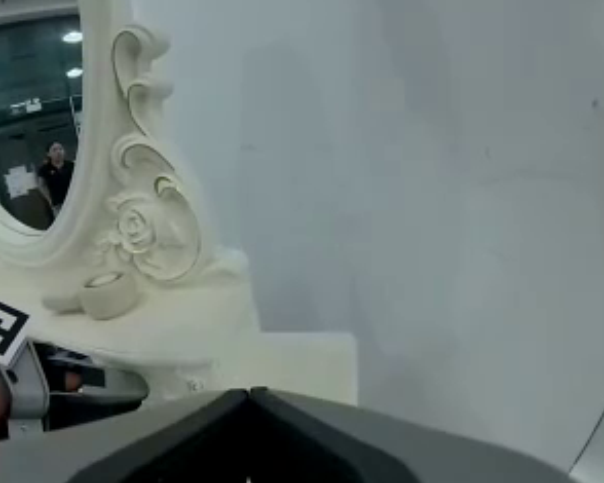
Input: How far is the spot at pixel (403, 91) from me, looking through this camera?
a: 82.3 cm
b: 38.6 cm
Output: b
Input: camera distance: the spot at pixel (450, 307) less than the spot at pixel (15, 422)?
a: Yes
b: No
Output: b
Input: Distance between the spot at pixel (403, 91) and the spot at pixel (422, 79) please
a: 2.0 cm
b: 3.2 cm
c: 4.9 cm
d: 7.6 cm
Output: b
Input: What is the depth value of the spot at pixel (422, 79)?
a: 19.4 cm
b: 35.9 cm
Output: b
